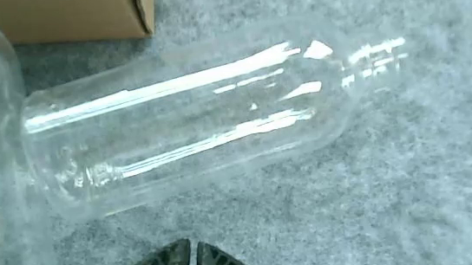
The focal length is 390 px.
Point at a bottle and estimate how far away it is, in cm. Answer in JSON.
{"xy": [120, 138], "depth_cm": 14.3}
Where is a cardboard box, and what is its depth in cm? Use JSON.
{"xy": [36, 6], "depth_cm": 11.9}
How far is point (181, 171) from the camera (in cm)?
14.0
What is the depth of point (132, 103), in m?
0.144
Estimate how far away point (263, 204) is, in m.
0.137
